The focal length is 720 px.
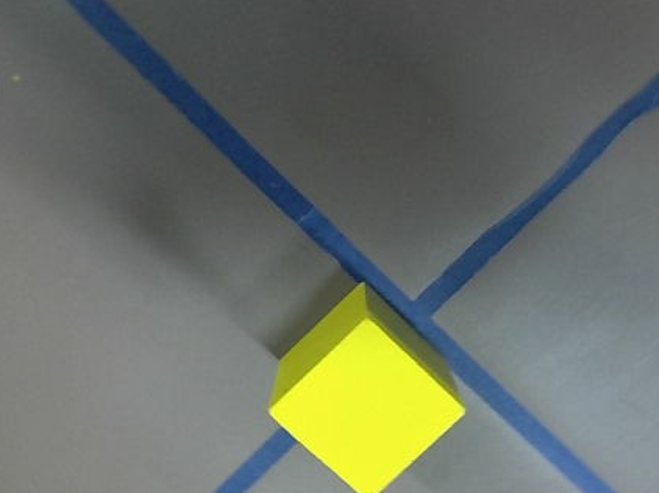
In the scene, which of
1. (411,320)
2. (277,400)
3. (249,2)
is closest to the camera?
(277,400)

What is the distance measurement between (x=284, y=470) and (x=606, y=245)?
0.536 ft

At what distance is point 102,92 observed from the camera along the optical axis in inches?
10.91

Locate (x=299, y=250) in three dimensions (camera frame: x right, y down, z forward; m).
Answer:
(-0.012, 0.002, 0.288)

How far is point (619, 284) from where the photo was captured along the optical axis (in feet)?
0.947

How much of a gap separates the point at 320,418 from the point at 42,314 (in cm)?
12.4

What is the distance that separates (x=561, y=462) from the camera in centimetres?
30.4

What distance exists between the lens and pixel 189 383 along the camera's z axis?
0.299 m

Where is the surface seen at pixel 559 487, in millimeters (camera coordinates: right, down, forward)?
(101, 106, 307)

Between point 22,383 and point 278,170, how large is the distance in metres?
0.135

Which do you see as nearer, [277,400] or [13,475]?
[277,400]

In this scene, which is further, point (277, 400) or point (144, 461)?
point (144, 461)

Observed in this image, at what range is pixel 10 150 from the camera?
0.924ft

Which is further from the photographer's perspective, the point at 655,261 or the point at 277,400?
the point at 655,261

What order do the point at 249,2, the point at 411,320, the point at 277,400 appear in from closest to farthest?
the point at 277,400, the point at 249,2, the point at 411,320

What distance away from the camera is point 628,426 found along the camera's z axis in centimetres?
30.1

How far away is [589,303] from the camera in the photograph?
29.0 centimetres

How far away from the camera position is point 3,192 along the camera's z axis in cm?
28.4

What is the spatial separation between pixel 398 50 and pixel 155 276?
128 millimetres

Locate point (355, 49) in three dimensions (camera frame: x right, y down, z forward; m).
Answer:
(0.010, -0.073, 0.273)

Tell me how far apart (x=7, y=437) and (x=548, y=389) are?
22.6 centimetres

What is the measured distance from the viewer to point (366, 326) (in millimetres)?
241

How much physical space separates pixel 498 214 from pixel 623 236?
5.2 cm
